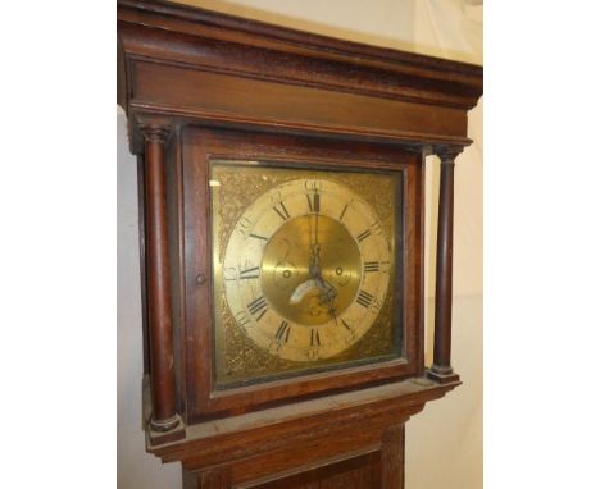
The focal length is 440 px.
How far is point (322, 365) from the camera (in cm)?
66.2
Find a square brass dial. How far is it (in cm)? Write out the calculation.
Pixel: (304, 270)
Edges: (289, 375), (314, 165)
Size in pixels = √((314 - 289)² + (375 - 165)²) = 211 px
Real size ≈ 31.3 cm
Depth = focal length · real size / size in pixels = 440 · 31.3 / 211 = 65.3 cm
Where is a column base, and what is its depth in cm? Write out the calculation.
Pixel: (166, 430)
Edges: (148, 434), (185, 426)
Size in pixels = √((185 - 148)² + (434 - 426)²) = 38 px
Real size ≈ 4.8 cm
Depth = focal length · real size / size in pixels = 440 · 4.8 / 38 = 55.6 cm
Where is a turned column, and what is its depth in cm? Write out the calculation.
Pixel: (158, 286)
Edges: (150, 124), (163, 439)
Size in pixels = √((163 - 150)² + (439 - 124)²) = 315 px
Real size ≈ 40.2 cm
Depth = focal length · real size / size in pixels = 440 · 40.2 / 315 = 56.2 cm
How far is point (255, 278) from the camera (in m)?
0.613
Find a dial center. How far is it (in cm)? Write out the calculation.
Pixel: (310, 269)
Edges: (304, 324), (318, 215)
Size in pixels = √((318 - 304)² + (324 - 215)²) = 110 px
Real size ≈ 16.4 cm
Depth = focal length · real size / size in pixels = 440 · 16.4 / 110 = 65.6 cm
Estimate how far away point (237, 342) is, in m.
0.606
